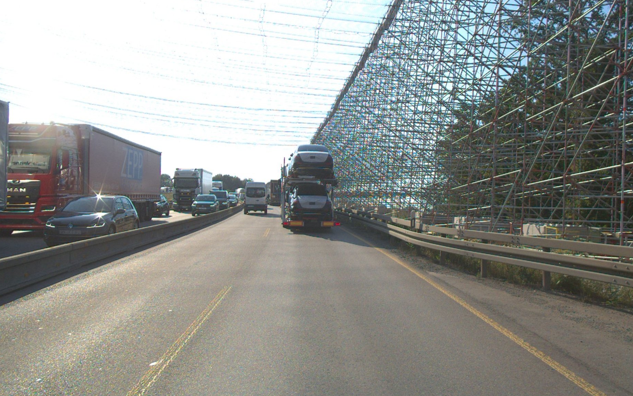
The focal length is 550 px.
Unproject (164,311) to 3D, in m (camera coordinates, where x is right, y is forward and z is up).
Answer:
(-2.02, 7.36, -1.43)

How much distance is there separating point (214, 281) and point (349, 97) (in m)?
59.4

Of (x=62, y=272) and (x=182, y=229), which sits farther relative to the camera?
(x=182, y=229)

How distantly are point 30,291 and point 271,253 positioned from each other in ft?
23.3

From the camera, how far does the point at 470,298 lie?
28.2ft

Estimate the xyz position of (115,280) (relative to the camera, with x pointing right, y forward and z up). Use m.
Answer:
(-3.58, 9.90, -1.40)

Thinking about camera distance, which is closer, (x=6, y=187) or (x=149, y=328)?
(x=149, y=328)

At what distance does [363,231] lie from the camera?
2562 centimetres

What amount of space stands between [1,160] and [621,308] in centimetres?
1560

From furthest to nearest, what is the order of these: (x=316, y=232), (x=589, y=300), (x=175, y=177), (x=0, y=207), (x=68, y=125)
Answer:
(x=175, y=177)
(x=316, y=232)
(x=68, y=125)
(x=0, y=207)
(x=589, y=300)

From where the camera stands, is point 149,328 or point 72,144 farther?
point 72,144

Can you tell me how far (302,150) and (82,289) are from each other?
15.8m

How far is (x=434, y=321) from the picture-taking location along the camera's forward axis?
6973 millimetres

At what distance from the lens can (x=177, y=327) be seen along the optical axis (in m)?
6.57

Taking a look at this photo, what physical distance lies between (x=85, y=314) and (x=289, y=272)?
477cm

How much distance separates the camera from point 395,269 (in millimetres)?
12186

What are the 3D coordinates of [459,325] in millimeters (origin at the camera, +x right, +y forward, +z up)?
(1765, 6826, -1494)

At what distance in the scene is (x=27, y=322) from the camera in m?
6.68

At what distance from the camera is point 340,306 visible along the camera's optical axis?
7929mm

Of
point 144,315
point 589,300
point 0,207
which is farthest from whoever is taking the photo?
point 0,207

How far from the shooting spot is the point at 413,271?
11.7 metres

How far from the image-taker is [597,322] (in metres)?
7.03

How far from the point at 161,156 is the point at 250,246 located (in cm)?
1975
